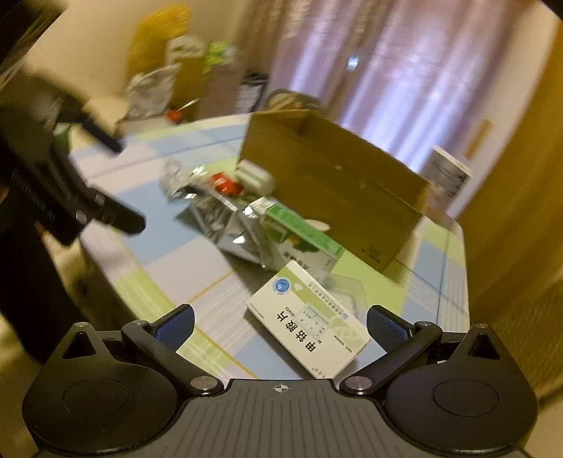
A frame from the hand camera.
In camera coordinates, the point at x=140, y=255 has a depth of 0.26m.
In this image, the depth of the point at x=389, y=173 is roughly 0.52m.
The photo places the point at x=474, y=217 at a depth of 0.71m.
